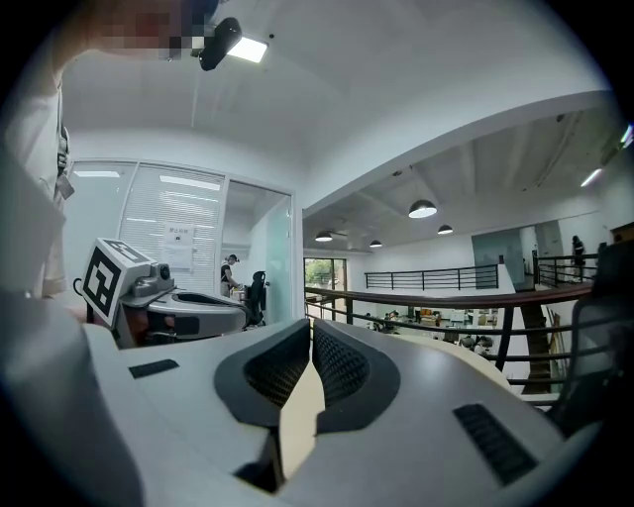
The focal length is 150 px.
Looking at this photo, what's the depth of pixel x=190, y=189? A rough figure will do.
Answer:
4 feet
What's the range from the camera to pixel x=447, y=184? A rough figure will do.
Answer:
12 feet
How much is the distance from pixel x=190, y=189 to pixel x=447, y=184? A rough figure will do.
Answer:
21 feet
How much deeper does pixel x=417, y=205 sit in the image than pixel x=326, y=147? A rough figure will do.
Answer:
1 foot
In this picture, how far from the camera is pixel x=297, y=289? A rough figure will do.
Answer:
7 feet
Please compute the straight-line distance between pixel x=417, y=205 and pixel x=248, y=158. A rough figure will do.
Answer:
9 feet
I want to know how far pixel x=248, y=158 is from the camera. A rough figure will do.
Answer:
6 feet
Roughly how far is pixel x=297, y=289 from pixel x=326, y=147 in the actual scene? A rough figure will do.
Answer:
7 feet
